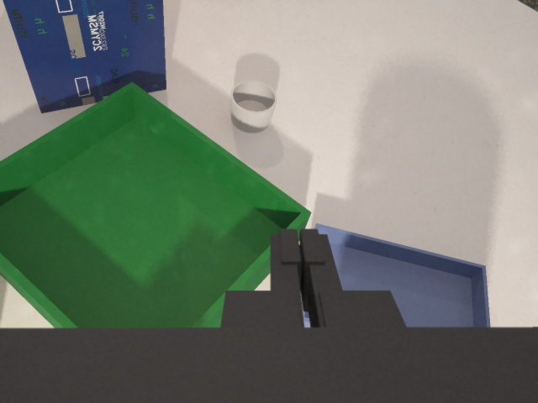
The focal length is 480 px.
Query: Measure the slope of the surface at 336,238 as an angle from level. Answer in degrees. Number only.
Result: 90
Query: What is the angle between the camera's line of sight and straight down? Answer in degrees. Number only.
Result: 36
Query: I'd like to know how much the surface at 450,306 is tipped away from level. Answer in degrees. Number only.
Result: 0
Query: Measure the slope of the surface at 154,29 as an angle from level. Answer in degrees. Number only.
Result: 90
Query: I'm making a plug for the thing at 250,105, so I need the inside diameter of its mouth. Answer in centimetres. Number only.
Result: 3
